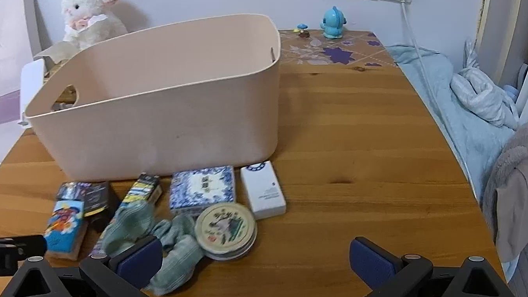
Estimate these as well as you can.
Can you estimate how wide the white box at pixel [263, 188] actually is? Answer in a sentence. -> The width of the white box at pixel [263, 188] is 1.3 inches.
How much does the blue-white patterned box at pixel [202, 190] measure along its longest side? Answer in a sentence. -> The span of the blue-white patterned box at pixel [202, 190] along its longest direction is 2.5 inches.
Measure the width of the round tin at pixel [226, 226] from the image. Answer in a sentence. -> Width-wise, the round tin at pixel [226, 226] comes in at 2.0 inches.
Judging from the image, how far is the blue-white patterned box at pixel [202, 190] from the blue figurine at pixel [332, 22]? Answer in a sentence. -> The distance of the blue-white patterned box at pixel [202, 190] from the blue figurine at pixel [332, 22] is about 18.5 inches.
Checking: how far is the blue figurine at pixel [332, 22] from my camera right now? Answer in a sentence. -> Relative to the camera, the blue figurine at pixel [332, 22] sits at a depth of 21.2 inches.
